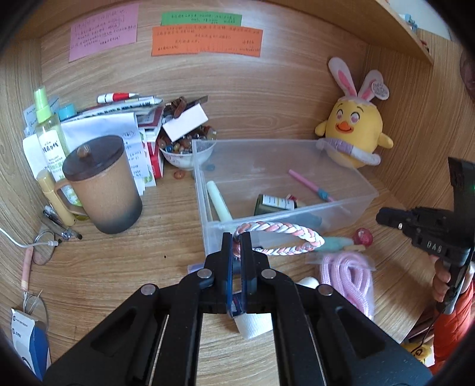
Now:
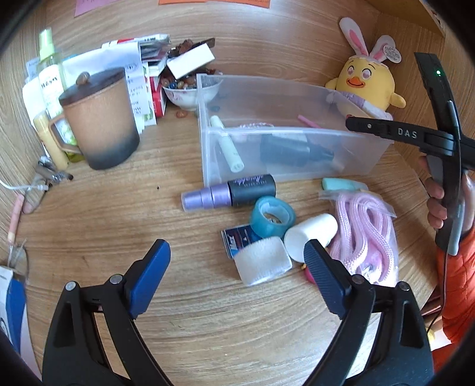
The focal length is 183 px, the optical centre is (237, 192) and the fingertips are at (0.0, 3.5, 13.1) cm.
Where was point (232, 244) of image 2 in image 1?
[232, 307]
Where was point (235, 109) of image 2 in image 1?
[229, 167]
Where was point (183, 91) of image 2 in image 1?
[180, 155]
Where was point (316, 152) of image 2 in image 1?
[304, 219]
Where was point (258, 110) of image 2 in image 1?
[251, 168]
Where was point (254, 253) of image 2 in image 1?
[250, 319]
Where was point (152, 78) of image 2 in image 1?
[149, 144]
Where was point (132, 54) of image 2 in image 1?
[128, 124]
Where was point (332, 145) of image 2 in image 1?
[319, 212]
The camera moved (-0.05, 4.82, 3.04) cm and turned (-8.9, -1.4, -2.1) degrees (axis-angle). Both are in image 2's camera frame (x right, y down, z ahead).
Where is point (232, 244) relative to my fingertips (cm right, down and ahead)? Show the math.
Match in image 1: (232, 307)
Lens distortion: too large to triangulate
Estimated depth ≈ 14.7 cm
Right of the camera = (x - centre x) * depth / focal length = (232 - 237) * 14.7 / 183 = -0.4 cm
Down from the camera = (y - centre y) * depth / focal length = (244 - 192) * 14.7 / 183 = 4.2 cm
Offset = (right, down, depth) - fingertips = (-0.4, 4.2, 14.7) - (0.0, 3.5, 13.1) = (-0.4, 0.7, 1.6) cm
Between the fingers? maybe
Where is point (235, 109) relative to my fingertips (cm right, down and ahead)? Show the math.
Match in image 1: (229, 167)
Lens distortion: too large to triangulate
Estimated depth ≈ 27.5 cm
Right of the camera ≈ -0.3 cm
Down from the camera ≈ -13.5 cm
Offset = (right, down, depth) - fingertips = (-0.3, -13.5, 27.5) - (0.0, 3.5, 13.1) = (-0.3, -17.0, 14.4) cm
Between the fingers? no
